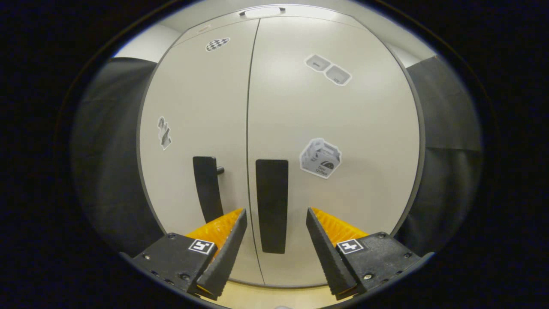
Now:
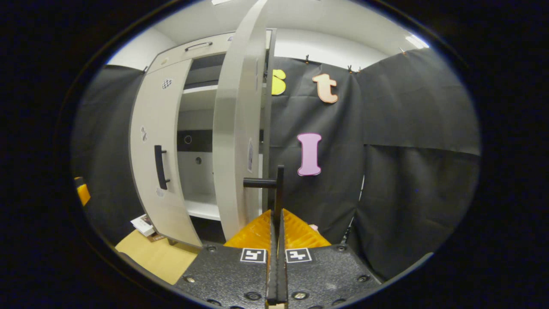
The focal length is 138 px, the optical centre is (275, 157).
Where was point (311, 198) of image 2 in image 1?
hidden
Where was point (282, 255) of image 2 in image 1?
on the gripper
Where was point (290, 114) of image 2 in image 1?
hidden
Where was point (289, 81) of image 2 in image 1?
hidden
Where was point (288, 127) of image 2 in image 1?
hidden
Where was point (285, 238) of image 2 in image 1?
on the gripper
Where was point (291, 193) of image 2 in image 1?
hidden
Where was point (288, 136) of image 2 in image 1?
hidden
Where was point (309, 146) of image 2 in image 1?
hidden
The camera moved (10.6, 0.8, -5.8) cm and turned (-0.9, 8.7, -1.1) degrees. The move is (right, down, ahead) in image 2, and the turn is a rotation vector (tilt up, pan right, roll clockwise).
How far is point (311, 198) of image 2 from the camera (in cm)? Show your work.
Same point in image 1: hidden, so can't triangulate
Estimated depth ≈ 71.4 cm
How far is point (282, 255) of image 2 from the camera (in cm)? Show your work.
Same point in image 1: it moves with the camera, so can't triangulate
Estimated depth ≈ 6.3 cm
